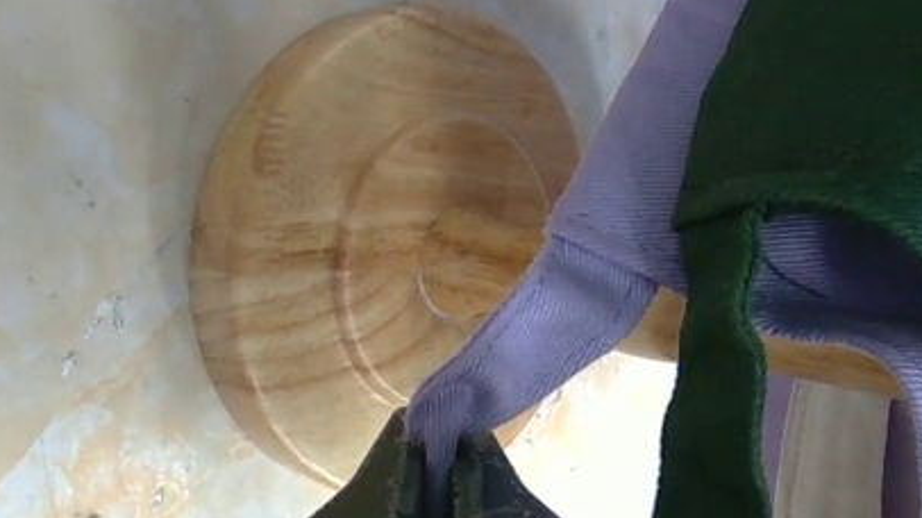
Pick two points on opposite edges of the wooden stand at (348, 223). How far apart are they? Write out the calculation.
Physical span: about 14.0 cm
Edges: (214, 379), (510, 37)
Span in the image = sqrt((510 - 214)^2 + (379 - 37)^2) = 452 px
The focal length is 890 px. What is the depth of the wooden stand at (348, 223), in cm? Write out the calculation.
Distance = focal length * physical span / span in the image = 890 * 14.0 / 452 = 27.6 cm
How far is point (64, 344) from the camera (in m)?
0.219
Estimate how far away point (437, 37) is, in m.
0.261
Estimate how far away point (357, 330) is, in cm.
25.1
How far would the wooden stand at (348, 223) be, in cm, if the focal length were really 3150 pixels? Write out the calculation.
Distance = focal length * physical span / span in the image = 3150 * 14.0 / 452 = 97.6 cm
